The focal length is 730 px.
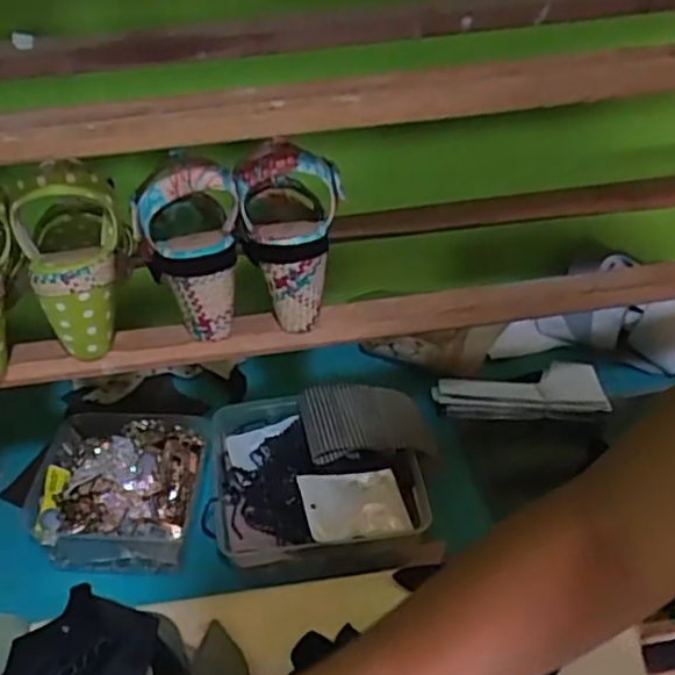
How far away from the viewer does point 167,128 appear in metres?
0.48

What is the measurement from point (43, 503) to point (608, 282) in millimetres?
561

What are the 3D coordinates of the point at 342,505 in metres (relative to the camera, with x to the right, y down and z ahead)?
(0.003, 0.157, 0.690)

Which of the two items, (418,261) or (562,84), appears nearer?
(562,84)

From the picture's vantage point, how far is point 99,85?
62.1cm

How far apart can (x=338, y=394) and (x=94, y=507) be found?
269 mm

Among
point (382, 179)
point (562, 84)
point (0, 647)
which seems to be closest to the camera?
point (0, 647)

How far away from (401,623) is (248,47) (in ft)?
1.50

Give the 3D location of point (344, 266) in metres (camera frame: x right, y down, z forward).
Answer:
(0.008, -0.090, 0.932)

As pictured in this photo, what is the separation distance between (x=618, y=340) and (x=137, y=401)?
24.09 inches

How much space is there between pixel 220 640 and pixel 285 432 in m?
0.30

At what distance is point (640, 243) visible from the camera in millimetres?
1074

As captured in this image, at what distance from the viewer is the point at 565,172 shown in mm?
972

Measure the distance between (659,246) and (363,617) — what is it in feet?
2.58

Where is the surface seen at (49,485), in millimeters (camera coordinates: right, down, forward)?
(-286, 146, 710)

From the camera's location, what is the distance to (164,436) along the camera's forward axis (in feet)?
2.50

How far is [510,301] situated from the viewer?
644 millimetres

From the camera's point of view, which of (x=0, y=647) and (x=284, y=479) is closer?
(x=0, y=647)

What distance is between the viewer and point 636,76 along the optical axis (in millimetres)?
542

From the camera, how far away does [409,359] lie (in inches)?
37.08

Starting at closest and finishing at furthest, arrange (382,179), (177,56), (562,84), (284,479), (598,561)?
(598,561), (562,84), (177,56), (284,479), (382,179)

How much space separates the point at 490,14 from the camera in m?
0.64

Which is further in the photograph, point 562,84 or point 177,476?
point 177,476
